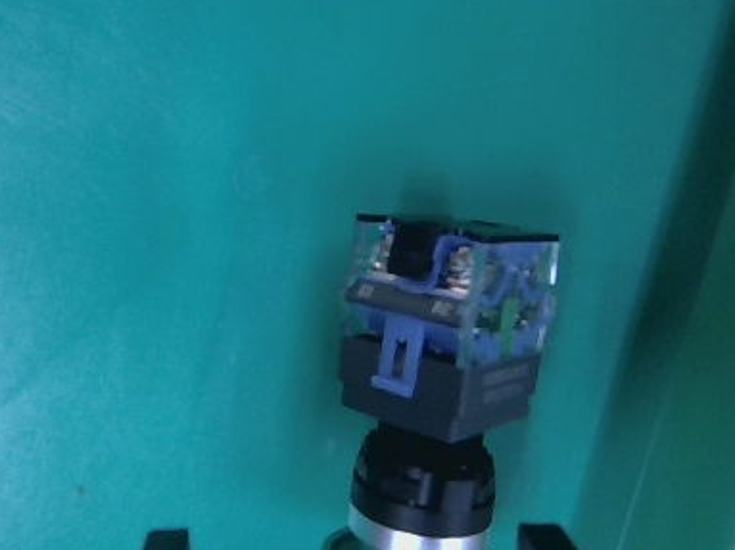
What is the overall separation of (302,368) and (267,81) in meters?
0.066

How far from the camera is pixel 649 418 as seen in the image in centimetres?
21.8

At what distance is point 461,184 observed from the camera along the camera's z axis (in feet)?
0.676

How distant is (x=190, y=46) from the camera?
0.194 m

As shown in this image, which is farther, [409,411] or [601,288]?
[601,288]

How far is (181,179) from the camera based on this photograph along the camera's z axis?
198 millimetres

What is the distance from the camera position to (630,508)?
8.66 inches

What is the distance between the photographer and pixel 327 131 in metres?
0.201

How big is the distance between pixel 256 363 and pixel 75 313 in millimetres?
43

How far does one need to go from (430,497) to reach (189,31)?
0.364 feet

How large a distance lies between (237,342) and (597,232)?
0.286ft

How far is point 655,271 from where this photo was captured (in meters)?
0.215

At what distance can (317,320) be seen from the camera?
20.7 centimetres

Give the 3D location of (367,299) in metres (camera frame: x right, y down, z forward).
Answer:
(0.000, 0.005, 0.178)

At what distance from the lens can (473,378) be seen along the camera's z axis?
17.2cm

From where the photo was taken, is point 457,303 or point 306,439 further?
point 306,439

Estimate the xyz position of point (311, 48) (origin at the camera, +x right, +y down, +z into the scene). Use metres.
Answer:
(-0.012, -0.051, 0.198)

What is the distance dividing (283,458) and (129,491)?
0.037m

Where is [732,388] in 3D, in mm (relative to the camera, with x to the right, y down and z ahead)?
(80, 25, 206)

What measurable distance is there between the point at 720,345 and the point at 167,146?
132 mm
